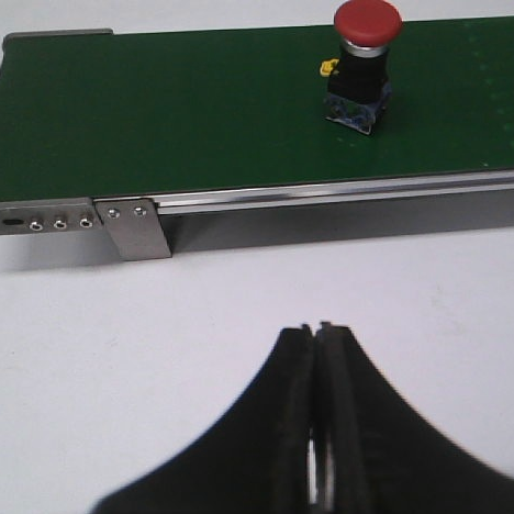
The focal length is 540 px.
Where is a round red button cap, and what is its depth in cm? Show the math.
Location: (370, 22)
Endpoints: (334, 23), (401, 23)
Size in the image = 401 - 334 = 67 px
Real size ~ 3.8 cm
Depth = focal length * real size / size in the image = 540 * 3.8 / 67 = 30.6 cm
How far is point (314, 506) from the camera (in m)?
0.104
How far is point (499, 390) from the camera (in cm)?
33.8
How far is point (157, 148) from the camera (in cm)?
34.3
